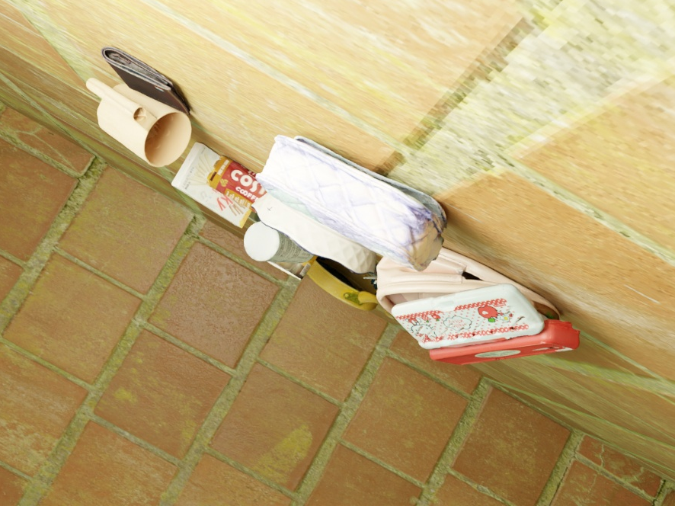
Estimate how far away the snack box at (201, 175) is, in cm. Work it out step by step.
Opposite edges: (180, 166), (251, 210)
Physical size ≈ 14.5 cm
Apparent size = √((251 − 180)² + (210 − 166)²) = 84 px
Focal length ≈ 700 px
Depth = focal length × physical size ÷ apparent size = 700 × 14.5 ÷ 84 = 120.8 cm
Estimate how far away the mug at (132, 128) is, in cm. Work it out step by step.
Opposite edges: (86, 85), (191, 137)
Physical size ≈ 16.0 cm
Apparent size = √((191 − 86)² + (137 − 85)²) = 117 px
Depth = focal length × physical size ÷ apparent size = 700 × 16.0 ÷ 117 = 95.7 cm
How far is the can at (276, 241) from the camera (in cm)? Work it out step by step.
Opposite edges: (246, 229), (309, 260)
Physical size ≈ 10.7 cm
Apparent size = √((309 − 246)² + (260 − 229)²) = 70 px
Depth = focal length × physical size ÷ apparent size = 700 × 10.7 ÷ 70 = 107.0 cm
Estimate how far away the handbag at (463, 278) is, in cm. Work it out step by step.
Opposite edges: (377, 300), (555, 307)
Physical size ≈ 24.1 cm
Apparent size = √((555 − 377)² + (307 − 300)²) = 178 px
Depth = focal length × physical size ÷ apparent size = 700 × 24.1 ÷ 178 = 94.8 cm
